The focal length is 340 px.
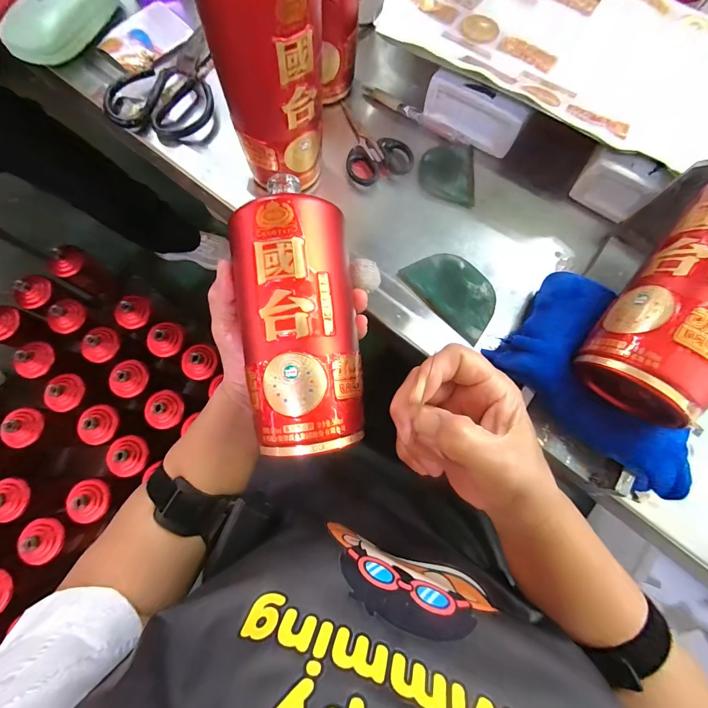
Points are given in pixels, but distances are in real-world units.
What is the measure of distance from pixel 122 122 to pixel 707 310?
0.524 metres

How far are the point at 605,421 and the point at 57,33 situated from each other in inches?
25.86

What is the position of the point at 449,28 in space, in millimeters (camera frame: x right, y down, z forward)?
(101, -343, 360)

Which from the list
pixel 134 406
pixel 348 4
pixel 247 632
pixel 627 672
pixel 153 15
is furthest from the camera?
pixel 134 406

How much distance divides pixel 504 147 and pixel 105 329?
31.05 inches

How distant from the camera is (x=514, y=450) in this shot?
0.616ft

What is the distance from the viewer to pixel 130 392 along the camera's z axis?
2.350ft

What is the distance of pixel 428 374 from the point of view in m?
0.197

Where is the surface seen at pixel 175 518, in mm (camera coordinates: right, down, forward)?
(-140, 129, 267)

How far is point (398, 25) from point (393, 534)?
492 millimetres

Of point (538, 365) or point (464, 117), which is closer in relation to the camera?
point (538, 365)

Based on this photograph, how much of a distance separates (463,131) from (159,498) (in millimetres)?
460

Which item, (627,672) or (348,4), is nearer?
(627,672)

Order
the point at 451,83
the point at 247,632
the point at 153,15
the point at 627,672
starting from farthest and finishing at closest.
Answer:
the point at 153,15
the point at 451,83
the point at 627,672
the point at 247,632

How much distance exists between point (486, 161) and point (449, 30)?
0.137 metres

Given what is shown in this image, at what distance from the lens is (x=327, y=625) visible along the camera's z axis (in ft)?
0.550

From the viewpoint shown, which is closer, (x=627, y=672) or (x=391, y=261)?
(x=627, y=672)

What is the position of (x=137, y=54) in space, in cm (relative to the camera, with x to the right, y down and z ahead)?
(-25.0, -34.6, 39.4)

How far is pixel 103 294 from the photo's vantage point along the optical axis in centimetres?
92.0

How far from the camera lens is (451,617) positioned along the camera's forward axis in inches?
7.40

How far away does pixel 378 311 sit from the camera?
1.027ft

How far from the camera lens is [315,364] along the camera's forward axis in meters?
0.211

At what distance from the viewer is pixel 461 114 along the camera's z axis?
36.1cm
